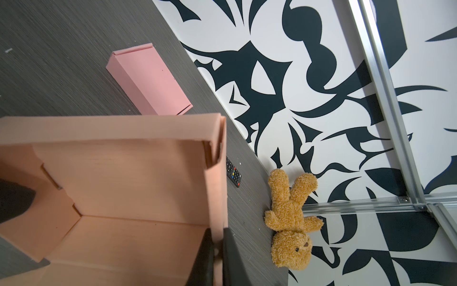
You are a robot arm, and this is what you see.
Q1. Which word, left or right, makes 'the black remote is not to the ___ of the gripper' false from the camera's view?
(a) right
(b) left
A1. a

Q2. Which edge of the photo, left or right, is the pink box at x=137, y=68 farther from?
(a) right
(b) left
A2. a

